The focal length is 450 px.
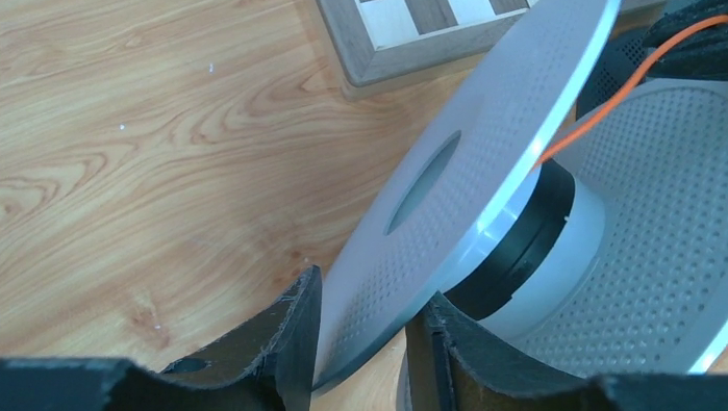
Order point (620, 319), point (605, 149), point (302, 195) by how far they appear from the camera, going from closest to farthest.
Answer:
point (620, 319), point (605, 149), point (302, 195)

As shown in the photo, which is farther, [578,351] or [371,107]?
[371,107]

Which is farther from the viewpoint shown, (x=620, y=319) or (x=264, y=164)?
(x=264, y=164)

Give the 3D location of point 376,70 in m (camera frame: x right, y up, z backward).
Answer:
(0.008, 0.084, -0.284)

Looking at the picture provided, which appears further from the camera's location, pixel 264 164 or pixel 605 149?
pixel 264 164

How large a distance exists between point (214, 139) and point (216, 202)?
0.04 m

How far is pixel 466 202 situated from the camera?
0.365ft

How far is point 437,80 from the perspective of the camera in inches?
12.64

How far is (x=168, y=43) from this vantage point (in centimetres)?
28.5

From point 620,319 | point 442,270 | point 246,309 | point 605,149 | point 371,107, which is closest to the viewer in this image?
point 442,270

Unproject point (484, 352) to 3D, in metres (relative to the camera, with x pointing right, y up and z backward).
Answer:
(0.022, -0.027, -0.081)

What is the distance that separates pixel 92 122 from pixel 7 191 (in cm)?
5.8

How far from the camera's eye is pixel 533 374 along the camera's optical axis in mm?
70

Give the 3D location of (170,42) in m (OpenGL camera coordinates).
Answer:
(-0.121, 0.102, -0.285)

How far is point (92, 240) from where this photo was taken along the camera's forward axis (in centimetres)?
25.2

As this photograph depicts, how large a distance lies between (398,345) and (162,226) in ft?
0.52

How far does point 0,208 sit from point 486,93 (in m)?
0.26

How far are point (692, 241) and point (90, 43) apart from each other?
31.8 centimetres

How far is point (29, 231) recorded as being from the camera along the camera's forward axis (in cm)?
24.7

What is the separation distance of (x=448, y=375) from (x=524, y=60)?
0.10 m

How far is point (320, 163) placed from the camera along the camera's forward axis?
290 mm

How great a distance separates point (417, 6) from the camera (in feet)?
0.98

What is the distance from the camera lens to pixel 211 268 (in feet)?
0.86
